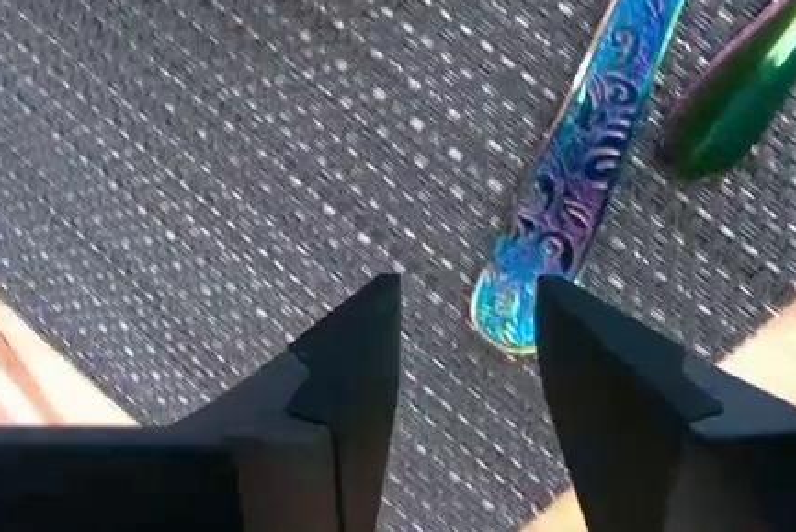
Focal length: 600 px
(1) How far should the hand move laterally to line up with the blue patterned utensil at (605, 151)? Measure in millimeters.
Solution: Right: 23 millimetres
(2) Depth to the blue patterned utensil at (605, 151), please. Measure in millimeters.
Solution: 116 millimetres
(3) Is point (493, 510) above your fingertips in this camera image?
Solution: No
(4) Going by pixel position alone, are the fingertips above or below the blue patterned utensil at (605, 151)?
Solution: Below
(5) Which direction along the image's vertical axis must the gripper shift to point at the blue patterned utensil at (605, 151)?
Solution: Up
